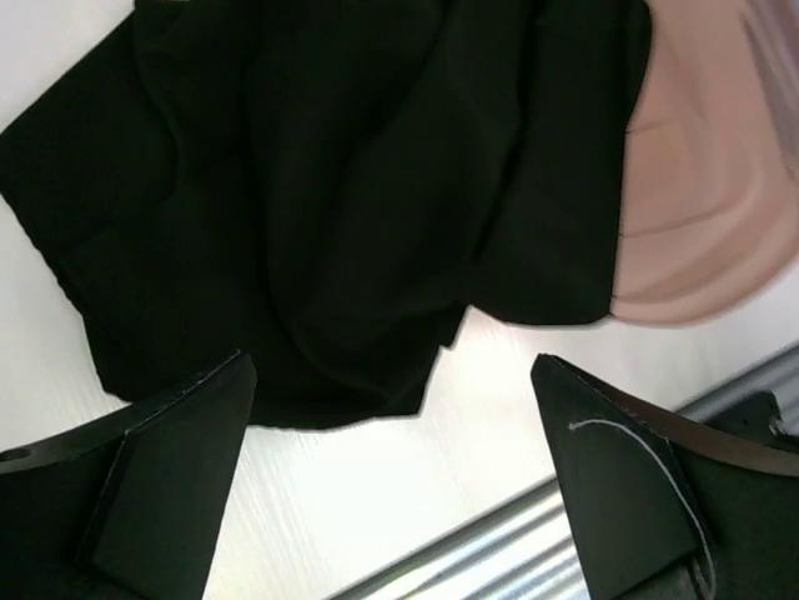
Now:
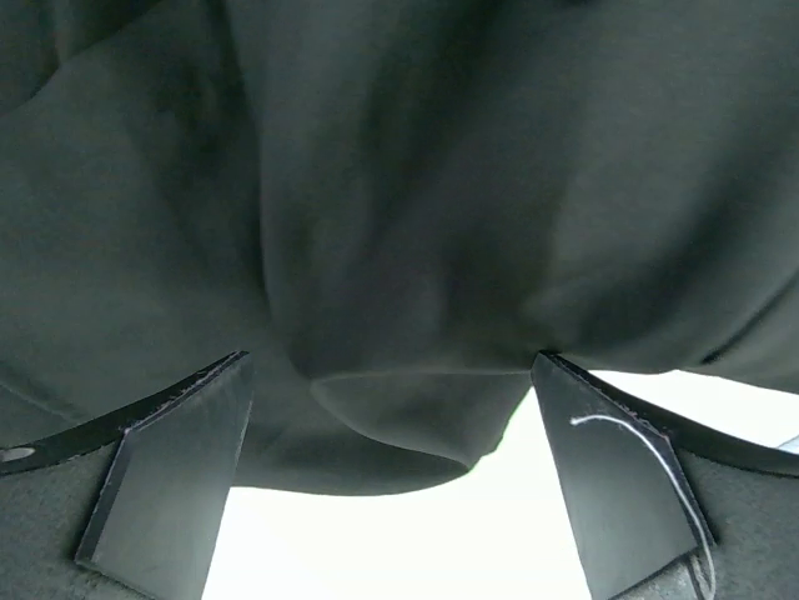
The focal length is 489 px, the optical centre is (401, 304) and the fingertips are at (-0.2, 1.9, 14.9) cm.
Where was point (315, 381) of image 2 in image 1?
[295, 321]
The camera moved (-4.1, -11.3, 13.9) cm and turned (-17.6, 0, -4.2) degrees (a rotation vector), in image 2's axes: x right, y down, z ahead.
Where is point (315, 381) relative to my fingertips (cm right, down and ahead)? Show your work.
In image 1: (295, 321)
Lens distortion: small
With the camera's turn undone = (295, 321) rotated by (17.6, 0, 4.2) degrees = (295, 159)
Disparity in y = 159 - 381 = -222 px
Pixels from centre = 159 - 304 = -145 px
Depth = (focal length * move down - pixels from centre * move ahead) / disparity = (489 * (-11.3) - (-145) * 13.9) / (-222) = (-5525.7 - (-2015.5)) / (-222) = -3510.2 / (-222) = 15.8 cm
Right of the camera = (x - centre x) * depth / focal length = (315 - 401) * 15.8 / 489 = -2.8 cm
Down from the camera = (y - centre y) * depth / focal length = (381 - 304) * 15.8 / 489 = 2.5 cm
From the fingertips = (right, down, depth) - fingertips = (-2.8, 2.5, 15.8) - (-0.2, 1.9, 14.9) = (-2.6, 0.6, 0.9) cm
Would the fingertips close on that exact spot? maybe
